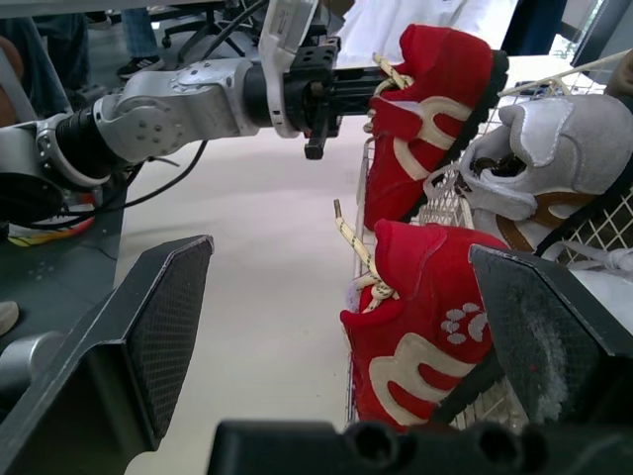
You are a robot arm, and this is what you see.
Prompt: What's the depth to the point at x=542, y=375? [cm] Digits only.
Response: 7.1

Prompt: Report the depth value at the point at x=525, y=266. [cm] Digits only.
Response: 7.8

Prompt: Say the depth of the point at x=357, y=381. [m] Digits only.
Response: 0.197

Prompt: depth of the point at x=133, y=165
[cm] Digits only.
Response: 33.3

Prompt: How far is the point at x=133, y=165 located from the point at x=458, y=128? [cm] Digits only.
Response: 26.6

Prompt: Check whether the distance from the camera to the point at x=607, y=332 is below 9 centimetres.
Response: Yes.

